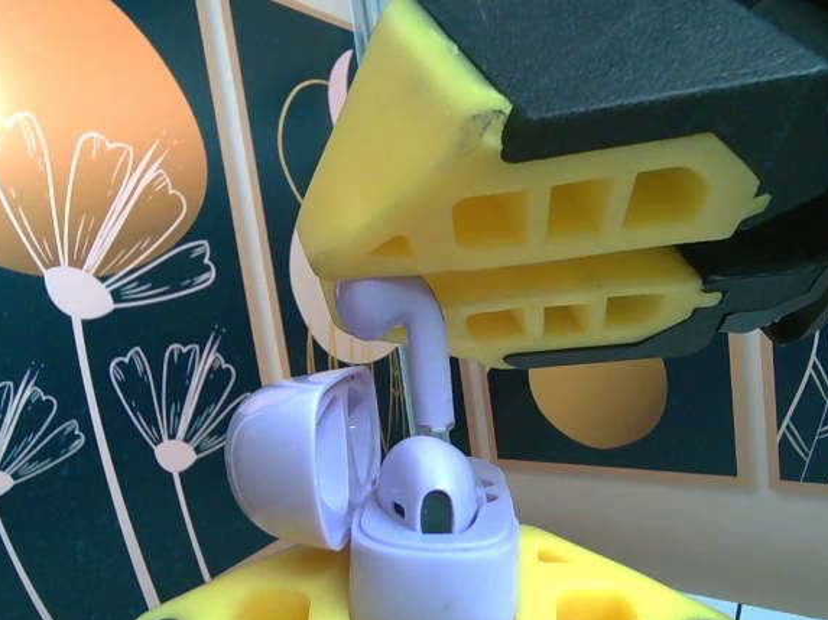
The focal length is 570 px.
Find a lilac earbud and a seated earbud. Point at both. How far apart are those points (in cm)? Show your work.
Lilac earbud: at (418, 349), depth ≈ 9.3 cm
Seated earbud: at (429, 503), depth ≈ 6.7 cm
Offset across the image ≈ 1.8 cm
Depth offset = 9.3 − 6.7 = 2.6 cm
Total distance = √(offset across the image² + depth offset²) = √(1.8² + 2.6²) = 3.2 cm
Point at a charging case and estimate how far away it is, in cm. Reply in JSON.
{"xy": [432, 593], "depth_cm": 6.2}
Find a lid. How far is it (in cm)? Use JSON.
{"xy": [302, 460], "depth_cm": 6.9}
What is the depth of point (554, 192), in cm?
8.0
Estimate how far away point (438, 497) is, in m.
0.067
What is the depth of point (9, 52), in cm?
44.1
